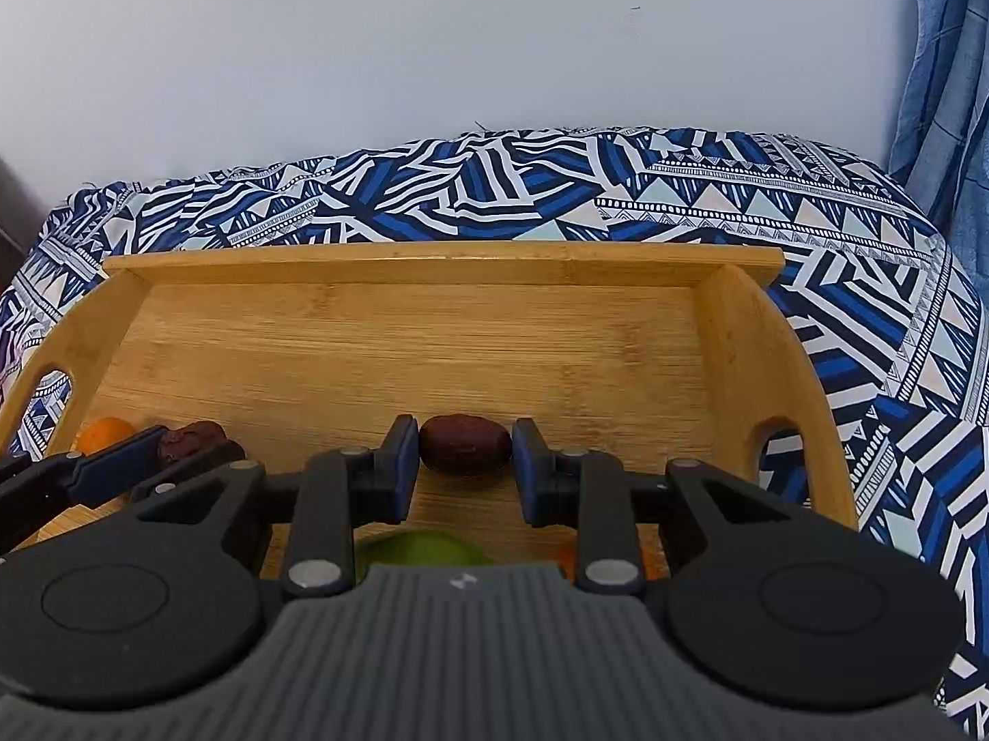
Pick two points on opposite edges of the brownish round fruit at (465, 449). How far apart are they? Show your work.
Real span ≈ 1.9 cm
Endpoints: (465, 414), (465, 475)
Span in the image = 475 - 414 = 61 px
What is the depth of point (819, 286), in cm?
21.4
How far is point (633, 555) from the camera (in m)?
0.060
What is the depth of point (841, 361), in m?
0.185
